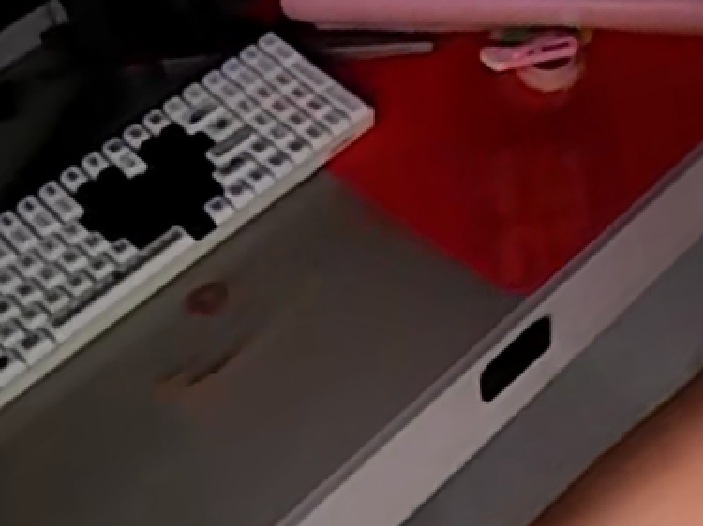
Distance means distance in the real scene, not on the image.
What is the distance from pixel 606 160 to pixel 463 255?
0.439 feet

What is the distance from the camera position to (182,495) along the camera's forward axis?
80.7cm

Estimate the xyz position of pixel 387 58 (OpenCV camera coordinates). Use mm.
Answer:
(29, -165, 993)

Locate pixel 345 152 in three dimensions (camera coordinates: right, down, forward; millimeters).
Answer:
(-4, -83, 920)

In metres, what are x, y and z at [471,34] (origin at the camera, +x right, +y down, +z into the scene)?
(0.097, -0.184, 0.987)

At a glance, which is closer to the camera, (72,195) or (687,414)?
(687,414)

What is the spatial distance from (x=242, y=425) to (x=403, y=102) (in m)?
0.284

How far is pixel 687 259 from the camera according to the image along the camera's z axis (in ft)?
3.337

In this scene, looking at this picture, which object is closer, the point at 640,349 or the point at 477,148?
the point at 477,148

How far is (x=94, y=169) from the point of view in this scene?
0.906 m

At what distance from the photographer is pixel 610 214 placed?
851 mm

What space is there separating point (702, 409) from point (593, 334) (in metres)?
0.614

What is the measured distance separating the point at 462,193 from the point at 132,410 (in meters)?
0.271

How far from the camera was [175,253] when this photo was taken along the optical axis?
34.06 inches

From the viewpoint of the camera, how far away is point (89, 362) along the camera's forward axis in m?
0.830

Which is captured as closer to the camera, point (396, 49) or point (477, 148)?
point (477, 148)

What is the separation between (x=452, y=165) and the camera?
0.891 m

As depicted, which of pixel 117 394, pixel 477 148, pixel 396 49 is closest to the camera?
pixel 117 394

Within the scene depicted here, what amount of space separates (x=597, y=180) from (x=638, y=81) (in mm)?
106

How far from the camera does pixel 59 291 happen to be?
852 mm

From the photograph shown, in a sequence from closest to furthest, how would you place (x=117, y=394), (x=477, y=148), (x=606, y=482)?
(x=606, y=482), (x=117, y=394), (x=477, y=148)

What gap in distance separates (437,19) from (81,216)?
32.6cm

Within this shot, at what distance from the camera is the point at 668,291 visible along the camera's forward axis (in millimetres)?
1019
